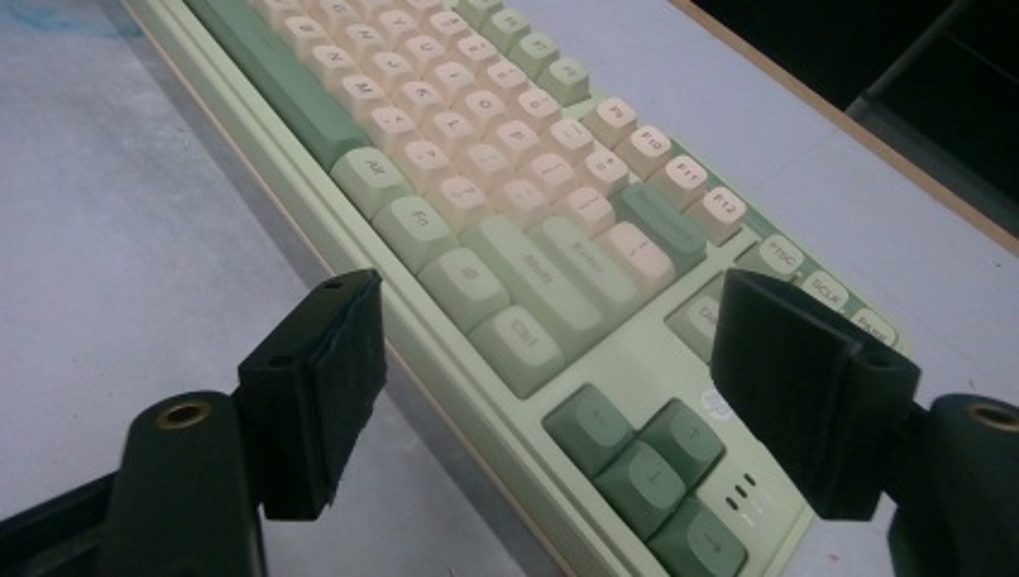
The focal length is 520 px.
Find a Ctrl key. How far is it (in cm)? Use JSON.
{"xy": [517, 347], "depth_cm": 13.9}
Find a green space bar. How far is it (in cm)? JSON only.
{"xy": [328, 131], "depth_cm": 16.6}
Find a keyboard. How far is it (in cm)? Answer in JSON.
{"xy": [457, 171], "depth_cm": 17.4}
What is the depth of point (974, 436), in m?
0.060
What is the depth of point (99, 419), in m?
0.123
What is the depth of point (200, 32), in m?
0.186
